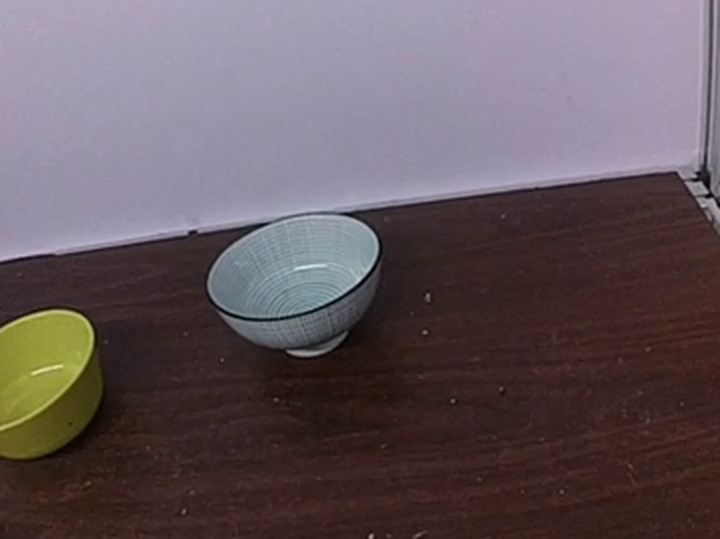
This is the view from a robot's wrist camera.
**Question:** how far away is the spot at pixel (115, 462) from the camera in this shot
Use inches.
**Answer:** 15.0

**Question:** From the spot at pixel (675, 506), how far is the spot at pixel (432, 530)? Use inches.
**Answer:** 4.6

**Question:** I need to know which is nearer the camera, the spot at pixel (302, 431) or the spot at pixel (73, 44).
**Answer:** spot at pixel (302, 431)

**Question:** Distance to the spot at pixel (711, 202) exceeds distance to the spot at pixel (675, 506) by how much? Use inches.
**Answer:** 8.2

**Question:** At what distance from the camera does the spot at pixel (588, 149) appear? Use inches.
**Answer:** 21.9

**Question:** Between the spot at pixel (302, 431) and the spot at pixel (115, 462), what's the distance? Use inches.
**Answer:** 4.7

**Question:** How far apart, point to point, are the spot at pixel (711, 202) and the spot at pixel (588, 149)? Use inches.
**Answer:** 4.7

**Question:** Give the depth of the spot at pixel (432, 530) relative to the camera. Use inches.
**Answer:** 12.0

